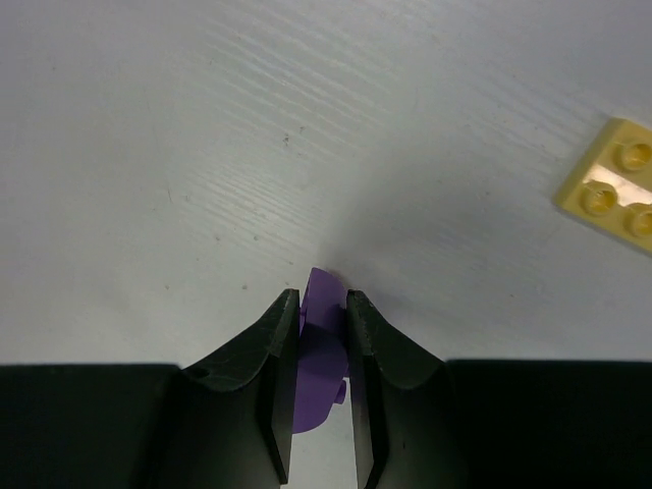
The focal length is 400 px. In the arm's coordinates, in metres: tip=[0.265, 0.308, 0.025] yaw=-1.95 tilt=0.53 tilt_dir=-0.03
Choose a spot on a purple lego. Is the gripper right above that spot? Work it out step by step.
Purple lego: pixel (323, 351)
Where the gripper would land: (322, 298)
Offset right in the image: about 0.004 m
Offset up in the image: about -0.010 m
Image right, in the arm's axes = (cos(yaw), sin(yaw)) = (cos(-1.95), sin(-1.95)) = (-0.370, -0.929)
Image up, in the arm's axes = (-sin(yaw), cos(yaw)) = (0.929, -0.370)
Move = offset right * image right + offset up * image up = 0.004 * (-0.370, -0.929) + (-0.010) * (0.929, -0.370) = (-0.011, 0.000) m
Goal = tip + move = (0.265, 0.308) + (-0.011, 0.000) = (0.254, 0.308) m
Length of the move = sqrt((-0.011)^2 + 0.000^2) = 0.011 m
Lined up (within 0.02 m)? 0.011 < 0.02, so yes
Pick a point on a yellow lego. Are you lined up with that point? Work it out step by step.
Yellow lego: pixel (616, 183)
Where the gripper would land: (322, 298)
Offset right in the image: about 0.093 m
Offset up in the image: about 0.044 m
Image right, in the arm's axes = (cos(yaw), sin(yaw)) = (cos(-1.95), sin(-1.95)) = (-0.370, -0.929)
Image up, in the arm's axes = (-sin(yaw), cos(yaw)) = (0.929, -0.370)
Move = offset right * image right + offset up * image up = 0.093 * (-0.370, -0.929) + 0.044 * (0.929, -0.370) = (0.006, -0.103) m
Goal = tip + move = (0.265, 0.308) + (0.006, -0.103) = (0.271, 0.205) m
Length of the move = sqrt(0.006^2 + (-0.103)^2) = 0.103 m
Lined up (within 0.02 m)? 0.103 >= 0.02, so no
